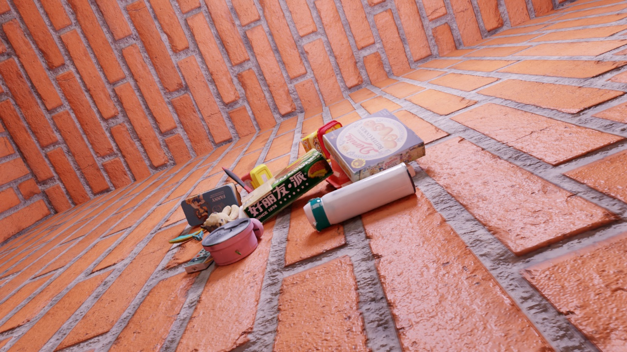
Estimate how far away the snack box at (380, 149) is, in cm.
106.4
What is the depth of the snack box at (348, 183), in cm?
103.6
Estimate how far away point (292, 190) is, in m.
1.118
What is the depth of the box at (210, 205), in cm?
133.9
